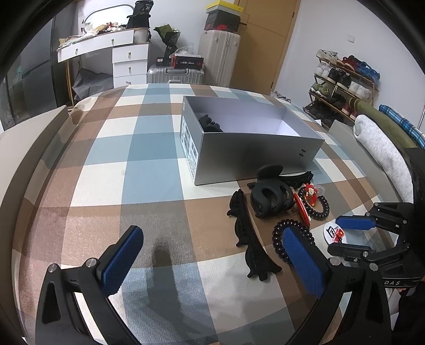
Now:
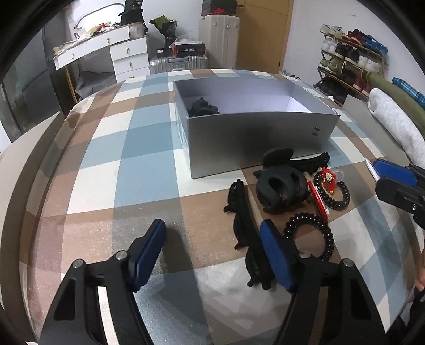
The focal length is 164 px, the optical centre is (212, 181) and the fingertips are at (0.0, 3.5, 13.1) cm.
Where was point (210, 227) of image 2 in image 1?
[211, 227]
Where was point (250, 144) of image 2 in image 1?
[247, 159]
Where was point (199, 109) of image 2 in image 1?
[206, 125]
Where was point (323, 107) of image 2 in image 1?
[310, 132]
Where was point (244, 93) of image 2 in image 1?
[242, 115]
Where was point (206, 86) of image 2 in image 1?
[210, 104]
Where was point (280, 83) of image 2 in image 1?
[275, 109]
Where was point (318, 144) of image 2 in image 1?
[303, 164]
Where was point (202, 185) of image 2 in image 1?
[203, 191]
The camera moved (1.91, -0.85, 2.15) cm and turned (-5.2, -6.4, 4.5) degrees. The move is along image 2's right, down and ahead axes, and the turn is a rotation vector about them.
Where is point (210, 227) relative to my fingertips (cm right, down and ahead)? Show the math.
Match in image 1: (211, 227)
Lens distortion: small
Corrected for the turn = (211, 227) rotated by (5.2, 6.4, -4.5) degrees = (232, 211)
Parallax in x = 232 - 210 = 22 px
Pixels from centre = 232 - 212 = 20 px
Depth = (focal length · move right - pixels from centre · move ahead) / parallax = (164 · 1.91 - 20 · 2.15) / 22 = (313.24 - 43) / 22 = 270.24 / 22 = 12.3 cm
Right of the camera ≈ -0.2 cm
Down from the camera ≈ 3.6 cm
From the fingertips = (right, down, depth) - fingertips = (-0.2, 3.6, 12.3) - (0.0, 3.5, 13.1) = (-0.2, 0.1, -0.8) cm
If I closed now, would that point be between the fingertips? yes
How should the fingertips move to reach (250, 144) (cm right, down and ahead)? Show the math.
Match in image 1: (247, 159)
Lens distortion: small
Corrected for the turn = (247, 159) rotated by (5.2, 6.4, -4.5) degrees = (265, 139)
Parallax in x = 265 - 250 = 15 px
Pixels from centre = 265 - 212 = 53 px
Depth = (focal length · move right - pixels from centre · move ahead) / parallax = (164 · 1.91 - 53 · 2.15) / 15 = (313.24 - 113.95) / 15 = 199.29 / 15 = 13.3 cm
Right of the camera = (x - centre x) · depth / focal length = (250 - 212) · 13.3 / 164 = 3.1 cm
Down from the camera = (y - centre y) · depth / focal length = (144 - 181) · 13.3 / 164 = -3.0 cm
From the fingertips = (right, down, depth) - fingertips = (3.1, -3.0, 13.3) - (0.0, 3.5, 13.1) = (3.1, -6.5, 0.2) cm
If I closed now, would that point be between the fingertips? no
